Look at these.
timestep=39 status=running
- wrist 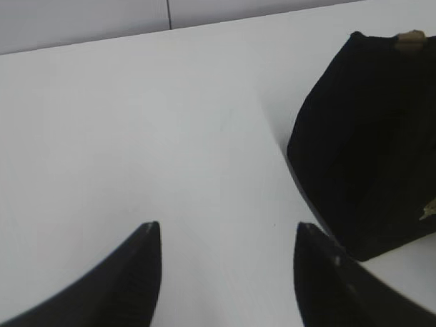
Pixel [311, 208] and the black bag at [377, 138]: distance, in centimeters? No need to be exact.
13 centimeters
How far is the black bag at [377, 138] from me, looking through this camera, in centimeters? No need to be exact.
25 centimeters
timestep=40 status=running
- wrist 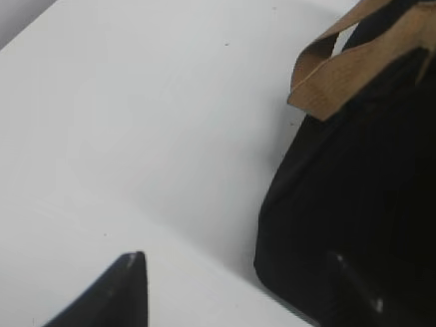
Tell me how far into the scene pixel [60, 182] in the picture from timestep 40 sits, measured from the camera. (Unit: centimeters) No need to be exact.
33 centimeters
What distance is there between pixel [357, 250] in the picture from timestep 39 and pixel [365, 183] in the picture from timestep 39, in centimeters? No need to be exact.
8 centimeters
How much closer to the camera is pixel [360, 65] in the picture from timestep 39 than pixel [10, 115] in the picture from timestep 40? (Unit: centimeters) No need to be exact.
12 centimeters
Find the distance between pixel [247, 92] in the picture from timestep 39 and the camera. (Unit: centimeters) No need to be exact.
47 centimeters
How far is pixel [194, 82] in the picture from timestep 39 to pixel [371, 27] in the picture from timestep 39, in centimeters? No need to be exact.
30 centimeters
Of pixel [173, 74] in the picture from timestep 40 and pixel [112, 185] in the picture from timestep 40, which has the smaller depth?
pixel [112, 185] in the picture from timestep 40
